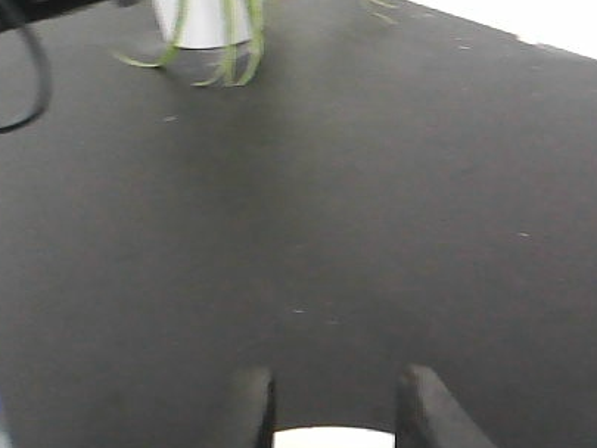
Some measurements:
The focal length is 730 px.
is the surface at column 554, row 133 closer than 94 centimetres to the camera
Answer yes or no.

Yes

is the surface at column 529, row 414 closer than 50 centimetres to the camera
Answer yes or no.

Yes

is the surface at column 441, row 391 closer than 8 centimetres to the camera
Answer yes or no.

No

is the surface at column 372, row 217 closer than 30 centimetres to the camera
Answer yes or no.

No

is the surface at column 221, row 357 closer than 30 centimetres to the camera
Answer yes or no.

No

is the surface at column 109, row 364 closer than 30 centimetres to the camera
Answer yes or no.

No

